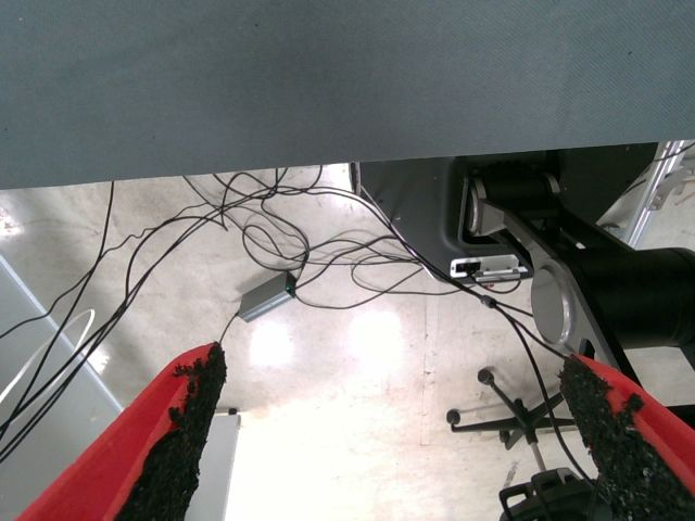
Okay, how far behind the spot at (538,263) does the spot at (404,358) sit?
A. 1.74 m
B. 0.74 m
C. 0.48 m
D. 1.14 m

D

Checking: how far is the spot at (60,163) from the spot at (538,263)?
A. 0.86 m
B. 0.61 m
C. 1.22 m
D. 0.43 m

B

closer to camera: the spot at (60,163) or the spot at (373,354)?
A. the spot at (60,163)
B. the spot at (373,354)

A

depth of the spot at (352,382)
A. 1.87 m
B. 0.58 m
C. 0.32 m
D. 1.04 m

A

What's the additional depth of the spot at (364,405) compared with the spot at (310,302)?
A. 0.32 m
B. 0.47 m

B

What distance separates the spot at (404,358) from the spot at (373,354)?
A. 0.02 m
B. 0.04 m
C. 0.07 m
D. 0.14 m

D

